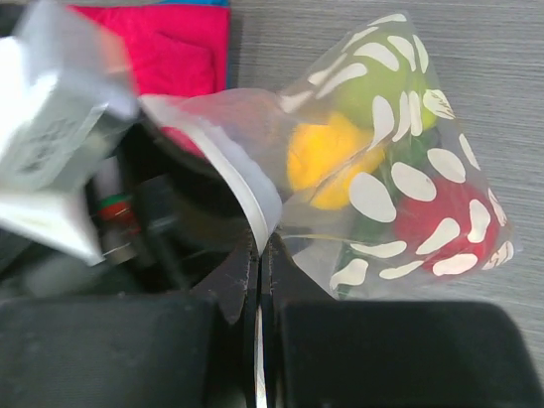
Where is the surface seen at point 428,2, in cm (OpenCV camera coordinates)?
(13.9, -17.9, 33.9)

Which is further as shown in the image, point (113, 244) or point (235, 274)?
point (113, 244)

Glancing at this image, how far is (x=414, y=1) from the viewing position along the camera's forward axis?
1.118 ft

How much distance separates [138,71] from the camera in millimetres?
364

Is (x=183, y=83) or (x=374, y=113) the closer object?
(x=374, y=113)

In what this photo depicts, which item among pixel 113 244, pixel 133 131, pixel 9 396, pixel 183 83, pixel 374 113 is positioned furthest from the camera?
pixel 183 83

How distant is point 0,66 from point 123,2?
14.34 inches

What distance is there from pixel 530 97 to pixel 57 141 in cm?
36.3

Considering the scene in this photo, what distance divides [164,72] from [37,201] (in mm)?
272

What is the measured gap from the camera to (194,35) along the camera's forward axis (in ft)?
1.120

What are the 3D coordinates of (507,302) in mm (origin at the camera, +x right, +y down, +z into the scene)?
(204, 85, 337)

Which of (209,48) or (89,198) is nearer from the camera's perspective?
(89,198)

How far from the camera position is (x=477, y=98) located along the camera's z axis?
334mm

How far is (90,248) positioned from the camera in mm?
129

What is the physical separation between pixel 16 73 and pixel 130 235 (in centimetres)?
6.5

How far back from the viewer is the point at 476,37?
0.332 m

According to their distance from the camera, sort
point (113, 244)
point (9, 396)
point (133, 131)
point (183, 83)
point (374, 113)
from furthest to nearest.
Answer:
1. point (183, 83)
2. point (374, 113)
3. point (133, 131)
4. point (113, 244)
5. point (9, 396)

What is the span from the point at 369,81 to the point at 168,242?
248 mm

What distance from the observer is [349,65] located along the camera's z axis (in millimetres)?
330

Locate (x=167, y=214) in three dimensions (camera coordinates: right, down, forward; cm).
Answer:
(-3.7, 0.4, 13.6)

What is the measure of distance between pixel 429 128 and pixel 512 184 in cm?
9.0

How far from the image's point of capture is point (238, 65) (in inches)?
14.83

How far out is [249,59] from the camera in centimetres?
37.4
